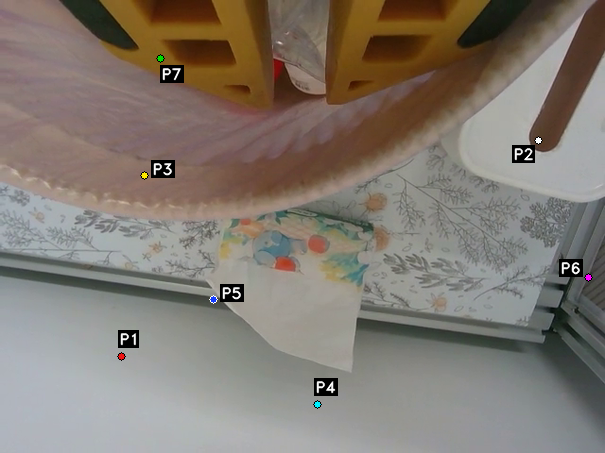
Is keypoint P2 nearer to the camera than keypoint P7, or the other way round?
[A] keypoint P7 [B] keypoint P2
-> A
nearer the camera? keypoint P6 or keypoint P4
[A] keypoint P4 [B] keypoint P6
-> A
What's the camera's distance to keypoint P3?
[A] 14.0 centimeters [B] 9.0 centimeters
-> B
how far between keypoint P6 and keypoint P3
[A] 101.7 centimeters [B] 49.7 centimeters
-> B
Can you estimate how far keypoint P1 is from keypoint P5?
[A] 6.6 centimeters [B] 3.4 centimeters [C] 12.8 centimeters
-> C
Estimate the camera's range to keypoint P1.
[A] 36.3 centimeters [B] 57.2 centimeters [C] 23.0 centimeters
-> A
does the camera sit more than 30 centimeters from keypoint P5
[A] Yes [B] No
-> A
